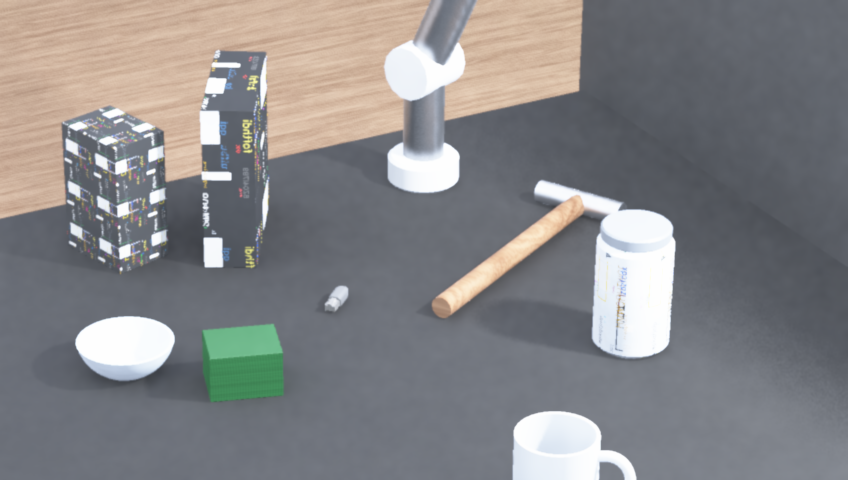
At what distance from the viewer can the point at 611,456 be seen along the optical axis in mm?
2456

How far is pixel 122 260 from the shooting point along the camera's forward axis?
2928mm

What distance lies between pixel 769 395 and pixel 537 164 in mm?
595

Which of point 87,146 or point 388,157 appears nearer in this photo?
point 87,146

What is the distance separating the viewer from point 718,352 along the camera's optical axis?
9.165 ft

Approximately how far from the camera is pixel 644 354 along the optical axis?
2.772 m

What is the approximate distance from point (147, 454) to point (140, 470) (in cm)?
3.0

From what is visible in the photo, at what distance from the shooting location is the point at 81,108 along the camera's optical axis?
483.6 cm

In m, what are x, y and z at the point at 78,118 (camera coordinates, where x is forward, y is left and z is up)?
(2.932, 0.388, 0.136)

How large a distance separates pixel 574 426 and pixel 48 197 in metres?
2.168

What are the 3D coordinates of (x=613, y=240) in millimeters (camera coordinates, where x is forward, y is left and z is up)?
(2723, -198, -1)

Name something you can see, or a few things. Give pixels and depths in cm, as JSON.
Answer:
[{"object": "bowl", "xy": [125, 347], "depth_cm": 276.9}]

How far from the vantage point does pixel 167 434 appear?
2630 millimetres

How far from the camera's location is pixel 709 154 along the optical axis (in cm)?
317.7

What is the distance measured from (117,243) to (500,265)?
429mm

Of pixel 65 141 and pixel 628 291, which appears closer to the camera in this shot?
pixel 628 291

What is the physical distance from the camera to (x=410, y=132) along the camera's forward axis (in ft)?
10.217

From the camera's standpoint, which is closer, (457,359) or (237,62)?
(457,359)
